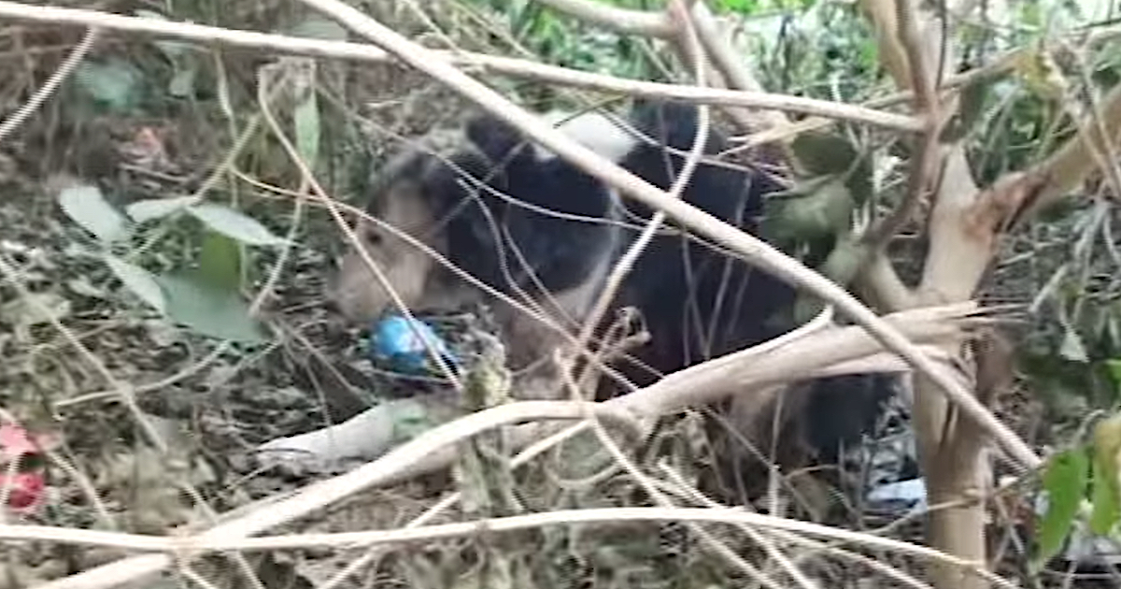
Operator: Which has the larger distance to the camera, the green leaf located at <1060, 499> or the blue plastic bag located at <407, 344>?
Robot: The blue plastic bag.
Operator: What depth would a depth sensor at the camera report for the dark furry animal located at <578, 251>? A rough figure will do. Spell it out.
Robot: Two hundred fifty centimetres.
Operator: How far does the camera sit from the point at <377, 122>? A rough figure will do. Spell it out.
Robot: Two hundred twenty-eight centimetres.
